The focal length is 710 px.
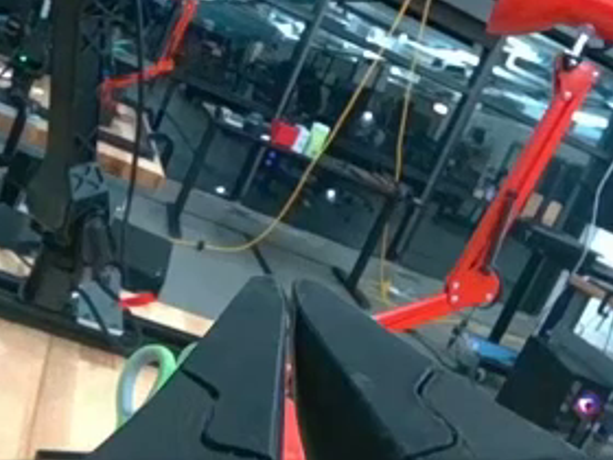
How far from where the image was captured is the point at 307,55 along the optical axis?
433.6 cm

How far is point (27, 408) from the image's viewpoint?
0.581 metres

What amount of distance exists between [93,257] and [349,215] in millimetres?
3923

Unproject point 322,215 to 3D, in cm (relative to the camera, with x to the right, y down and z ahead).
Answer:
(9.1, -9.5, 457.8)

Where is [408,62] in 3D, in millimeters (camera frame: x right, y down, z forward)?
(622, -1044, 4473)

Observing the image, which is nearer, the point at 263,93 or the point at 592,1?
the point at 592,1

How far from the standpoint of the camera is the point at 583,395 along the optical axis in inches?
130.95

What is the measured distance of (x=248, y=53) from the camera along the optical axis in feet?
13.957

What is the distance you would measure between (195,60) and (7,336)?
12.181 ft

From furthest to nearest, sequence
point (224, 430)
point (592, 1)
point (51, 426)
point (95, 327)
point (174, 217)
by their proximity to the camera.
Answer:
point (174, 217), point (95, 327), point (592, 1), point (51, 426), point (224, 430)

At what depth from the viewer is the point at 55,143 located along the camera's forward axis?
65.8 cm

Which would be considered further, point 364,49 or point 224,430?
point 364,49

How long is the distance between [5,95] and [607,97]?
164.41 inches

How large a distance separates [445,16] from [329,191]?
1.300 metres

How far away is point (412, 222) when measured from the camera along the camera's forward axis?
4.694 metres

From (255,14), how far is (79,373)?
3.825m

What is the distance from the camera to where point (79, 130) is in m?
0.651

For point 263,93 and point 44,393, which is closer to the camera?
point 44,393

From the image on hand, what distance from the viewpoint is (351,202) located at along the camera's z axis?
4596 millimetres

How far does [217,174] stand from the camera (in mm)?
4359

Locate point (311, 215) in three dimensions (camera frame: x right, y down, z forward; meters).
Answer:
(0.022, -0.095, 4.565)

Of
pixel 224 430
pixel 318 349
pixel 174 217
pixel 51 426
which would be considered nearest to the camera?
pixel 224 430

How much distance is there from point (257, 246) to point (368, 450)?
14.304 ft
